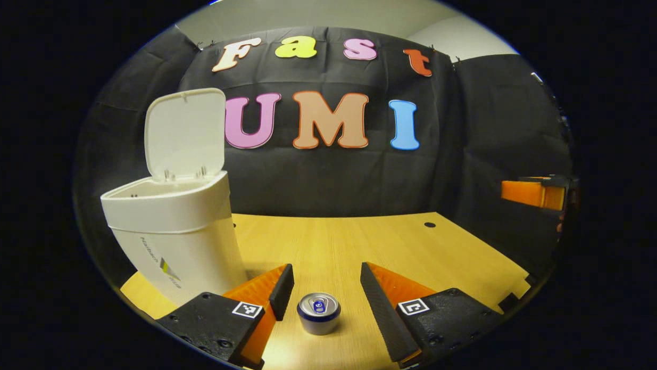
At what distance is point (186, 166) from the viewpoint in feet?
0.836

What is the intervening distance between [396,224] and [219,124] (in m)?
0.691

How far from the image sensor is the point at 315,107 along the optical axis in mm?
676

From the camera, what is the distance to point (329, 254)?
0.444m

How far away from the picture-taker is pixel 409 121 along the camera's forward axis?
0.689 m

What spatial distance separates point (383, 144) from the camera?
73.8cm

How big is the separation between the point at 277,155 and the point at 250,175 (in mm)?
175

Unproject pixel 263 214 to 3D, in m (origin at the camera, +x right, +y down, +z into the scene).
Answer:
(-0.332, 0.169, 0.798)

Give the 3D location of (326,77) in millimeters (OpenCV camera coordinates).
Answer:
(-7, -567, 639)

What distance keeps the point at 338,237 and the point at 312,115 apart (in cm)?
58.0

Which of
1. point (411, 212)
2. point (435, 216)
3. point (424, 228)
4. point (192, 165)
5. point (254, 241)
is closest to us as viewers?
point (192, 165)

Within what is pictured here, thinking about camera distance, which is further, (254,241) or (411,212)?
(411,212)

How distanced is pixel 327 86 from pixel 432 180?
73.0cm

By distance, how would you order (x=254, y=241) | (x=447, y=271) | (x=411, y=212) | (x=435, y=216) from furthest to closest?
1. (x=411, y=212)
2. (x=435, y=216)
3. (x=254, y=241)
4. (x=447, y=271)

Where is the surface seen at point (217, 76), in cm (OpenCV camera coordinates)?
(-60.8, -68.0, 58.1)

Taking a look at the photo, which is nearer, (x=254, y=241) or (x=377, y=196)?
(x=254, y=241)

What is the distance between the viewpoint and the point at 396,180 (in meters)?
0.779

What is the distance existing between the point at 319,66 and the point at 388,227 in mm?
880

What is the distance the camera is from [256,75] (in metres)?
0.611

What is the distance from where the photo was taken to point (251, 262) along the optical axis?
37.3 cm

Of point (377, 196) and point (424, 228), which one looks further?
point (377, 196)

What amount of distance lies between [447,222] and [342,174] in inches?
21.88

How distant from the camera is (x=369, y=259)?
415 millimetres
